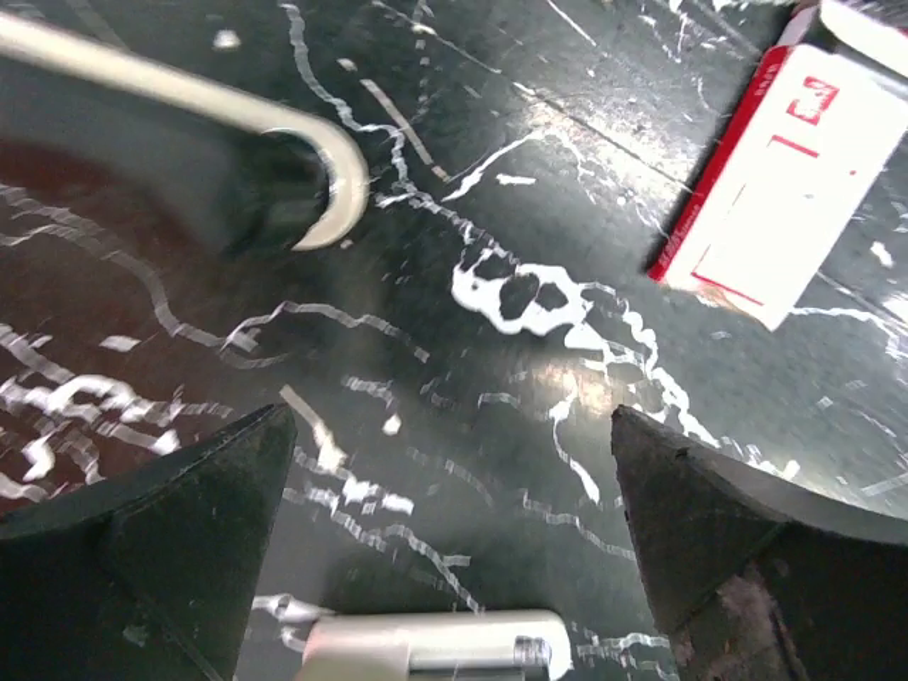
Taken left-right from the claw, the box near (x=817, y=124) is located 98 mm to the right.
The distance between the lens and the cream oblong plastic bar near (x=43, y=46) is 153 mm.
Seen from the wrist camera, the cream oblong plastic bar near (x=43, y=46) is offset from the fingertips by 114 mm to the left.
